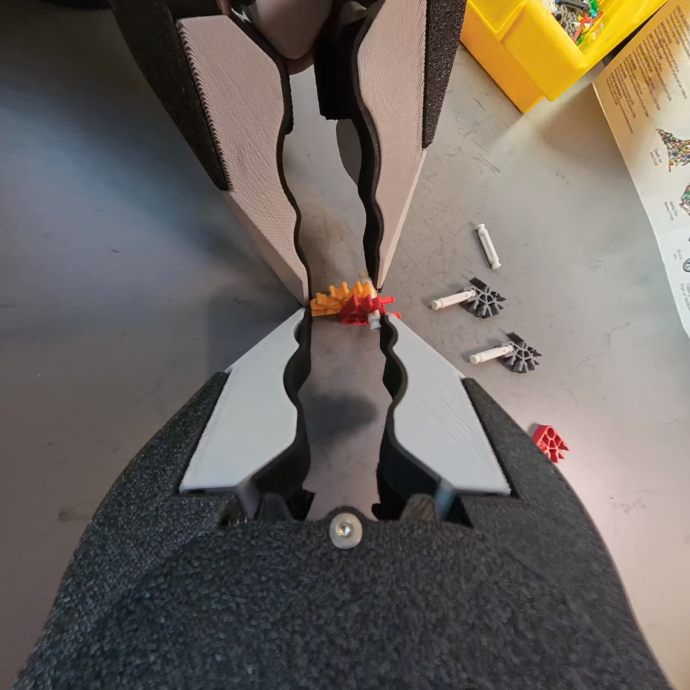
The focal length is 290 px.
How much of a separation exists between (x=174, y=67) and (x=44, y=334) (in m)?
0.108

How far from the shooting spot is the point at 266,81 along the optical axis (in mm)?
86

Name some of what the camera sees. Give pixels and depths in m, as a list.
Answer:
- yellow plastic bin [530, 48]: 0.215 m
- printed sheet [657, 149]: 0.282 m

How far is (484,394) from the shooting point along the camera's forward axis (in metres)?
0.088

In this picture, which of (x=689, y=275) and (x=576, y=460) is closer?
(x=576, y=460)

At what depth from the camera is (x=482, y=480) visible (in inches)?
2.52

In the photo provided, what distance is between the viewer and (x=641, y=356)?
9.89 inches

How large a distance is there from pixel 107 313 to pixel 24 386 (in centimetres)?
3.8

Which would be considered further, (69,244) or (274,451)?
(69,244)

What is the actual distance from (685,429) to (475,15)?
382 mm

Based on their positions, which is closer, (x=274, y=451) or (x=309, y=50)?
(x=274, y=451)

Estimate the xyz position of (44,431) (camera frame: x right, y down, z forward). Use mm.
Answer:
(-114, 33, 109)

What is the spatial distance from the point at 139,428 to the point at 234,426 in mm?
72

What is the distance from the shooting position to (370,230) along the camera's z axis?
134mm

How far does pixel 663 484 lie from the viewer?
0.228 meters

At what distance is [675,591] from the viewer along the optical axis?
0.209 meters

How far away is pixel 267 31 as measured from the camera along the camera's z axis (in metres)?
0.097

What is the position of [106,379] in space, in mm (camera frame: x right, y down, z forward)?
(-98, 14, 119)
